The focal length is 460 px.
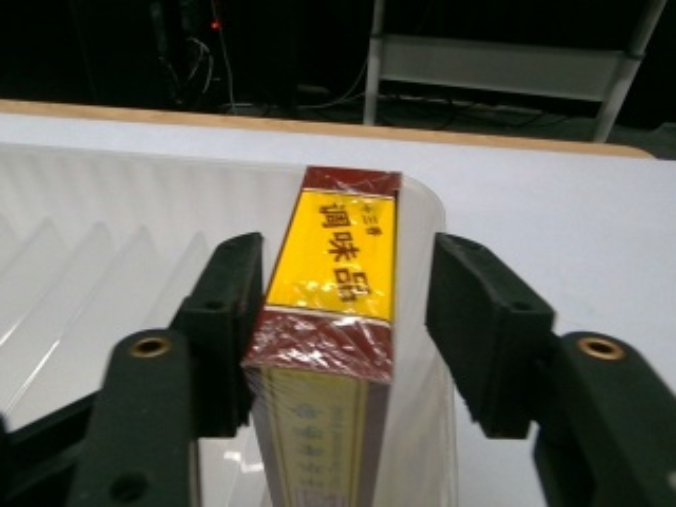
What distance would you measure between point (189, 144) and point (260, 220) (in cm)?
22.4

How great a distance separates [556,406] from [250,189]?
0.14 m

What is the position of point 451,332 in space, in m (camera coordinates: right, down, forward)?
(0.022, 0.016, 0.093)

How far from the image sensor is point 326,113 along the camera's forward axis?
188.8cm

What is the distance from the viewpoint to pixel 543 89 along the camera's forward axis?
168.2 cm

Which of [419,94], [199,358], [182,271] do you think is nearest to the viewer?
[199,358]

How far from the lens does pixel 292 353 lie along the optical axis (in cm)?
6.6

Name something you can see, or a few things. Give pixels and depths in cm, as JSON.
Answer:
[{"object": "flat red-and-yellow box", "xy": [336, 317], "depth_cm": 7.0}]

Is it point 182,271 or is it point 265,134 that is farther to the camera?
point 265,134

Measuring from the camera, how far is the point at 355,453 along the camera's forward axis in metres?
0.08

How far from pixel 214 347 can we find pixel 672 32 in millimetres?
2301

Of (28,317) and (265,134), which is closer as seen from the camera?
(28,317)

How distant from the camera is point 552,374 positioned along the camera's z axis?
71 mm

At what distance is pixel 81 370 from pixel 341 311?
0.562 feet

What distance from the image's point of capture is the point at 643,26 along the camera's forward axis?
4.547 feet

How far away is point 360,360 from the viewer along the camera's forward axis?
6.5 centimetres

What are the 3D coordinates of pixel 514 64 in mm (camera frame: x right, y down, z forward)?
(611, -659, 1635)

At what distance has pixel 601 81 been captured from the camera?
1.64 metres
